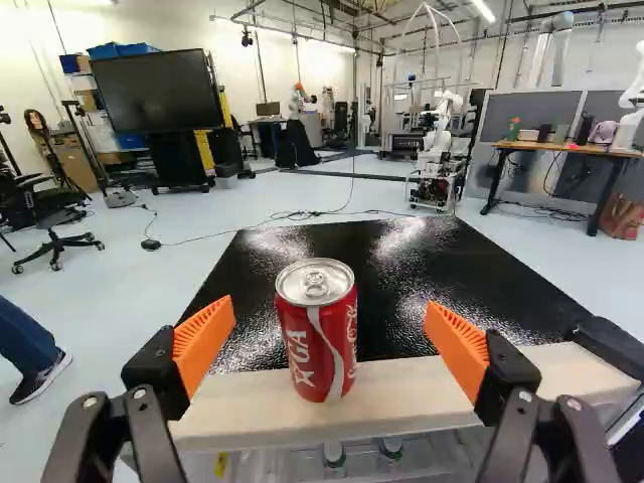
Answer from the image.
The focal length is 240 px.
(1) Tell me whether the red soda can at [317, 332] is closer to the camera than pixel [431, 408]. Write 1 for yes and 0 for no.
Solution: 1
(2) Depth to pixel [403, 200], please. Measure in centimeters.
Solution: about 314.6 centimeters
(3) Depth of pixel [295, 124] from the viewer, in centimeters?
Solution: about 508.3 centimeters
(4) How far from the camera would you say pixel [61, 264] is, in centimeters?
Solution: about 202.7 centimeters
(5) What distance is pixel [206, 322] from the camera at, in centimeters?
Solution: about 14.3 centimeters
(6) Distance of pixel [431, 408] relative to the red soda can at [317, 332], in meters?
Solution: about 0.117 meters
